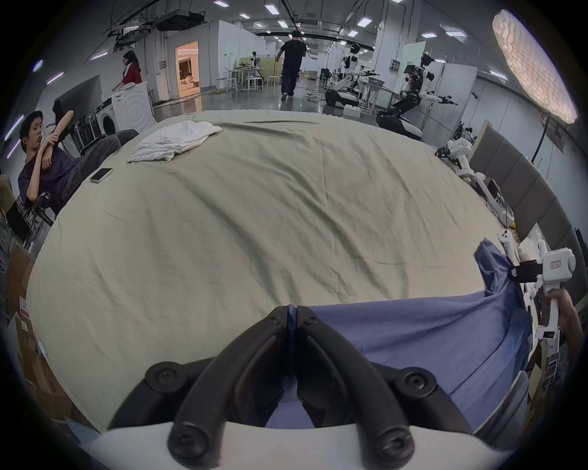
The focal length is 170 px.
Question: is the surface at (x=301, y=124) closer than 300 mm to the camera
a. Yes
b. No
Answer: b

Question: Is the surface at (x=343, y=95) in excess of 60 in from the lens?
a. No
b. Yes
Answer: b

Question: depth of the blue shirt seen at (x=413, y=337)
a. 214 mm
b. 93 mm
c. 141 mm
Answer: c

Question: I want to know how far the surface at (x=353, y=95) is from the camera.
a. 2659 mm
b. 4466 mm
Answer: a

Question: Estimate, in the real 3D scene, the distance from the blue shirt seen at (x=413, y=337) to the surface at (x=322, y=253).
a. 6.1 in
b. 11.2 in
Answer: a

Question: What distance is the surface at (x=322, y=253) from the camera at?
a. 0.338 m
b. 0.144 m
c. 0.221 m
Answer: c

